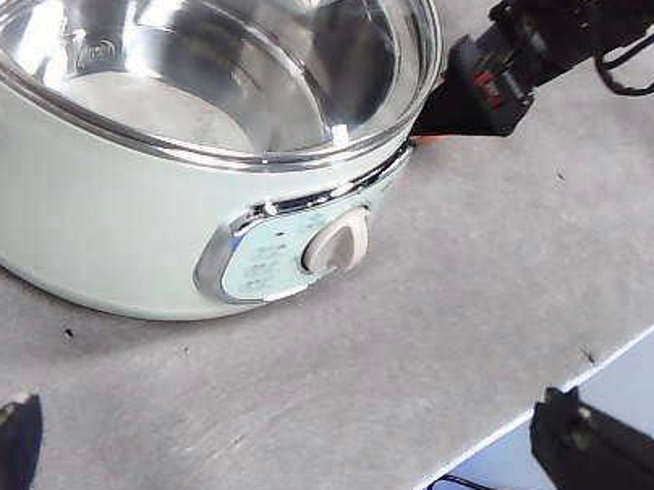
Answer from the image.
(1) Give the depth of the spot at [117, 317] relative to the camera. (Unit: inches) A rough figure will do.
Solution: 14 inches.
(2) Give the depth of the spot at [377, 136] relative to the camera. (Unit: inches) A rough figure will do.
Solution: 12 inches.
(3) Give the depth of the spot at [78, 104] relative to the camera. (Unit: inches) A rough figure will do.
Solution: 10 inches.
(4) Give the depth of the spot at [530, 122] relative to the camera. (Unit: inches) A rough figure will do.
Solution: 24 inches.
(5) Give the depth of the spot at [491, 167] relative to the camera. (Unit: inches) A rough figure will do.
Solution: 22 inches.
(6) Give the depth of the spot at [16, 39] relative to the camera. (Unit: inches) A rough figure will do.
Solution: 15 inches.
